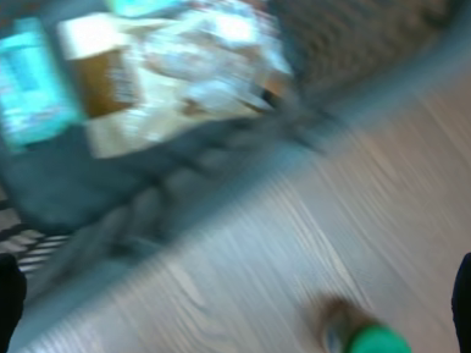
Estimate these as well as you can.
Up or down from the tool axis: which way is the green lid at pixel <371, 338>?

Down

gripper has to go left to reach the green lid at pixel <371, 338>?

No

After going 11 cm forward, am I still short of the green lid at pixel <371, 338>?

Yes

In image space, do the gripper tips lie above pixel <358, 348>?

Yes

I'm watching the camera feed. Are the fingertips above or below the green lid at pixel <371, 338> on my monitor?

Above

